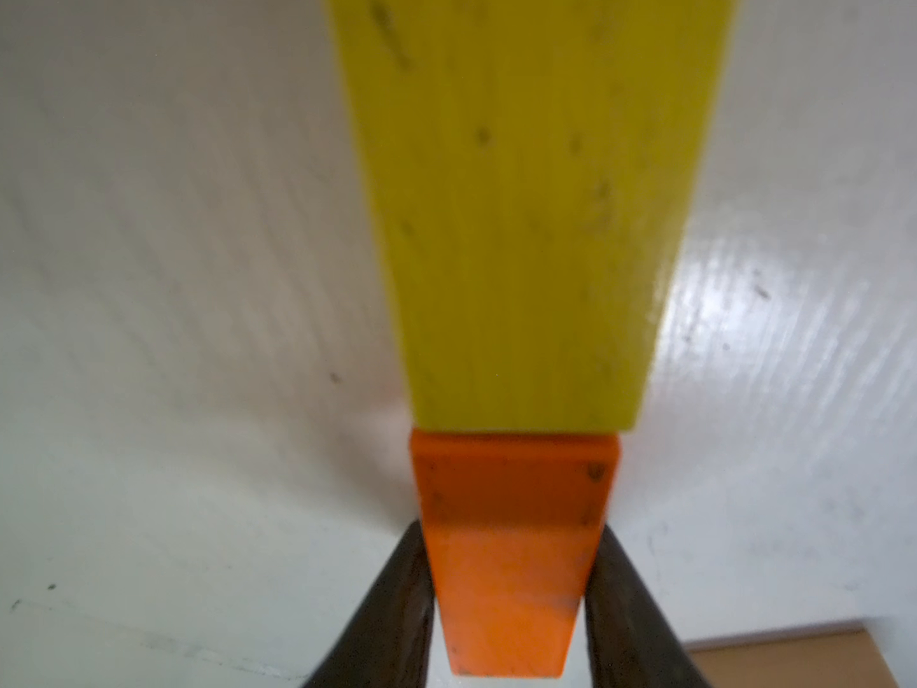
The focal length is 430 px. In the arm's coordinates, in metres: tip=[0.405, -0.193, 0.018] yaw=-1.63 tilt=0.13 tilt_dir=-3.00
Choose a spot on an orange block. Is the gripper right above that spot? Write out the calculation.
Orange block: pixel (514, 492)
Going straight down, the gripper lands at: (509, 544)
Error right in the picture: about 0.001 m
Error up in the picture: about 0.036 m
Picture right, in the arm's axes = (cos(yaw), sin(yaw)) = (cos(-1.63), sin(-1.63)) = (-0.059, -0.998)
Picture up, in the arm's axes = (-sin(yaw), cos(yaw)) = (0.998, -0.059)
Move = error right * picture right + error up * picture up = 0.001 * (-0.059, -0.998) + 0.036 * (0.998, -0.059) = (0.036, -0.003) m
New position = tip + move = (0.405, -0.193) + (0.036, -0.003) = (0.441, -0.196) m
Length of the move = sqrt(0.036^2 + (-0.003)^2) = 0.036 m
Lined up (within 0.02 m)? 0.036 >= 0.02, so no
